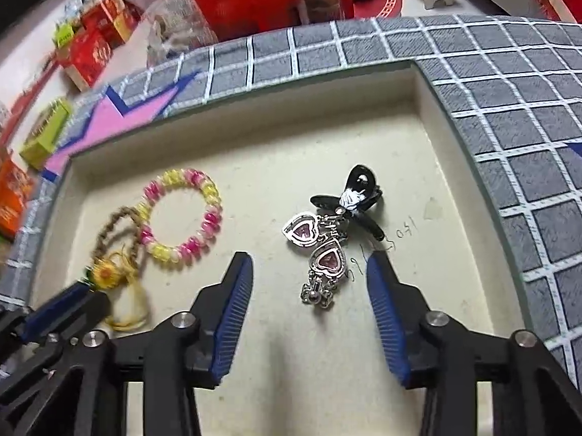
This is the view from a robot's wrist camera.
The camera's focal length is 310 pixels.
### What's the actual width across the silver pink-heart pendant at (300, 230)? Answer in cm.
My estimate is 1.9 centimeters.

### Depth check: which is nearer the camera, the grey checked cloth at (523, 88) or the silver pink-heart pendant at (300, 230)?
I'd say the silver pink-heart pendant.

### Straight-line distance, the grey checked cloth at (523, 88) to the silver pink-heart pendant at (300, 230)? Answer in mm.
Looks like 204 millimeters.

